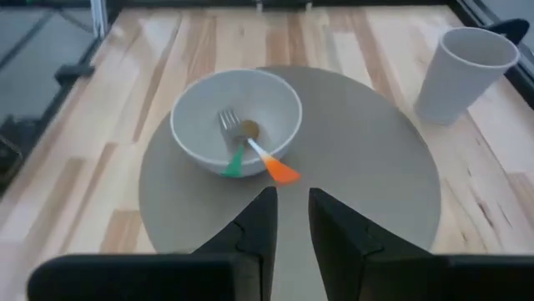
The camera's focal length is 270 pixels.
Q1. What direction, left or right, puts the gripper in line with the cup near (477, 51)?
A1. right

Q2. Measured only along the gripper's pointing direction, how far away from the fingertips is the bowl near (251, 91)? Measure in millimeters.
A2. approximately 274mm

Q3. Which way should you move, and how far in each direction, so you point directly at the bowl near (251, 91)? Measure in millimeters.
A3. left by 33mm, then up by 4mm

Q4. remaining TCP advance to the cup near (477, 51)? Measure in millimeters.
A4. approximately 266mm

Q5. In the wrist-mounted camera's picture, how far above or below the tool's aim does the cup near (477, 51) appear? Measure in millimeters.
A5. up by 55mm

